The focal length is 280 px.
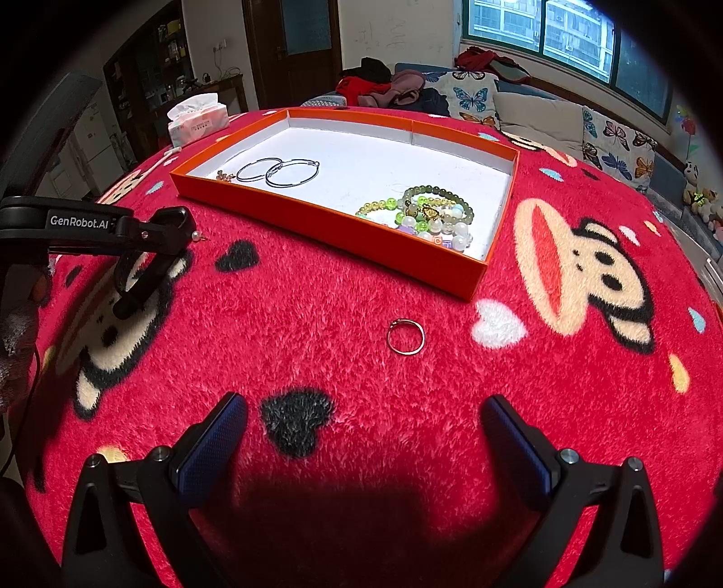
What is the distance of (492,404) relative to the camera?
0.317ft

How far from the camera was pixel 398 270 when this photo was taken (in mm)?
155

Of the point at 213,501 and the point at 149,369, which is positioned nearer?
the point at 213,501

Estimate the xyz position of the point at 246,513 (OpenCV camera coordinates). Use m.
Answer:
(-0.045, 0.078, 0.080)

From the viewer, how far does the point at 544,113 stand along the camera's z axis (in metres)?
1.01

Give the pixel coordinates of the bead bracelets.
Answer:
(429, 213)

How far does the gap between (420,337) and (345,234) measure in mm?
70

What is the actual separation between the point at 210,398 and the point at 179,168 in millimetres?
248

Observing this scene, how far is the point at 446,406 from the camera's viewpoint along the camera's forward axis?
0.356 ft

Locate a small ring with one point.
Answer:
(406, 336)

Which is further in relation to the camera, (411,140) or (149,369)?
(411,140)

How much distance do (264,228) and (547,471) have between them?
0.21 meters

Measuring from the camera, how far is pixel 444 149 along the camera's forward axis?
9.63 inches

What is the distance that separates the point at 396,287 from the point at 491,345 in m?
0.06

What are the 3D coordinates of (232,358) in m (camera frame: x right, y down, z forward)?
(-0.063, 0.022, 0.123)

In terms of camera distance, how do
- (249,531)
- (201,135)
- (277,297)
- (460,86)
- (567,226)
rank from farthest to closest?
(460,86)
(201,135)
(567,226)
(277,297)
(249,531)

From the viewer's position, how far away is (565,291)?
5.60 inches

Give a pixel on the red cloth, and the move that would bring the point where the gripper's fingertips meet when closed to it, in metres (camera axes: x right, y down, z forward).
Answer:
(344, 317), offset (-0.010, -0.034, 0.010)

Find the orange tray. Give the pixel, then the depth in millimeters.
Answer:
[326, 224], 153 millimeters

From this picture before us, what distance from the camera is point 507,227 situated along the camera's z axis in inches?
7.08

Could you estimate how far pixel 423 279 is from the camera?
0.15 meters
